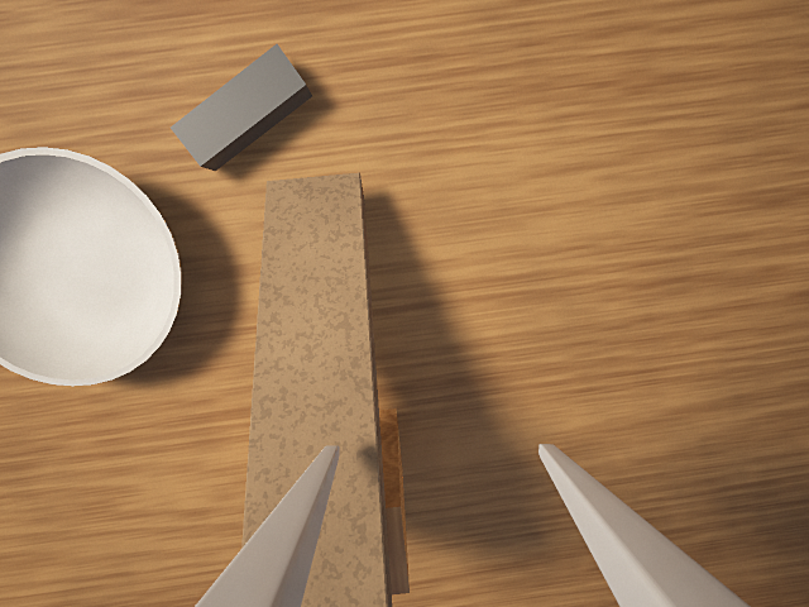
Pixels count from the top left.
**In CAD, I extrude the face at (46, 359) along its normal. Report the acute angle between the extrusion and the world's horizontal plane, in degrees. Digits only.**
33

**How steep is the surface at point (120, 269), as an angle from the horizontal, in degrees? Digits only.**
0

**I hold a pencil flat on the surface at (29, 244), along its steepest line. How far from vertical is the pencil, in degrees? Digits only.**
69

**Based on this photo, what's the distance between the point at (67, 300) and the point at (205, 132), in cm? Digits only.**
11.2

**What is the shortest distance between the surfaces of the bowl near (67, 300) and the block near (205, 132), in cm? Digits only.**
2.6

